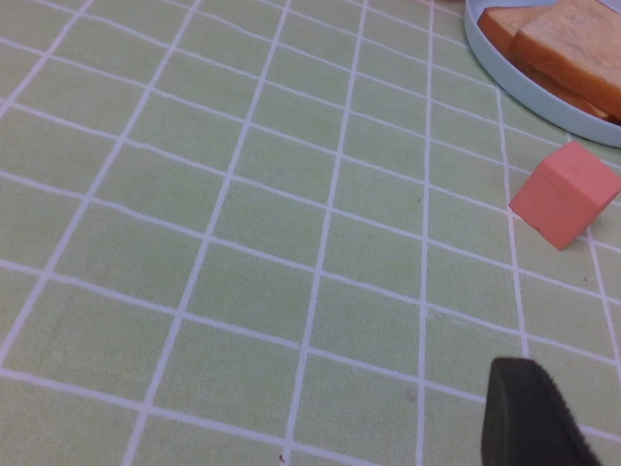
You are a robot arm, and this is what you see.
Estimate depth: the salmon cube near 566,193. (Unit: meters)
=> About 0.316 m.
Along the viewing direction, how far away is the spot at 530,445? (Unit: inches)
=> About 3.5 in.
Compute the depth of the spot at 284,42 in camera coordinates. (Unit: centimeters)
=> About 37.9 cm.
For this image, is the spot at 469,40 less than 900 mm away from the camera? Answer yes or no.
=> Yes.
